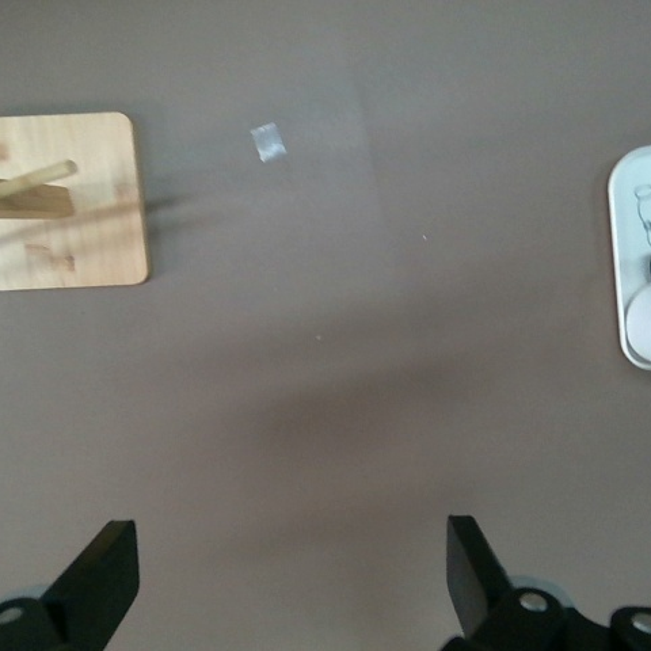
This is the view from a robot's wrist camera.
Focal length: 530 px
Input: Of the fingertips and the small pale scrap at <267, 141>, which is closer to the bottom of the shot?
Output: the fingertips
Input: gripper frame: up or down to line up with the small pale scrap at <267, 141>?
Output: up
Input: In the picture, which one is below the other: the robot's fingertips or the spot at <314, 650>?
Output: the spot at <314, 650>
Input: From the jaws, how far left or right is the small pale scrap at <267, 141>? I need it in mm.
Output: left by 47 mm
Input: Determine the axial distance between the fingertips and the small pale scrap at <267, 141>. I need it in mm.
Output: about 346 mm
